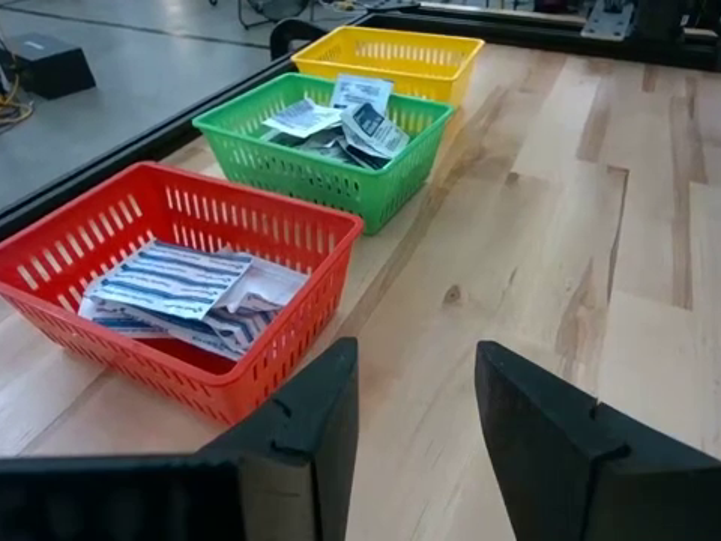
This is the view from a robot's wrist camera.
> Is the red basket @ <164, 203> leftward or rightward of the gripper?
left
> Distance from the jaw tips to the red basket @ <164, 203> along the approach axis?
7.7 in in the pointing direction.
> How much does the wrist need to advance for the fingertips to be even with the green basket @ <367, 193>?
Around 8.2 in to go.
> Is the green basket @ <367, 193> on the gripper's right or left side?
Confirmed: left.
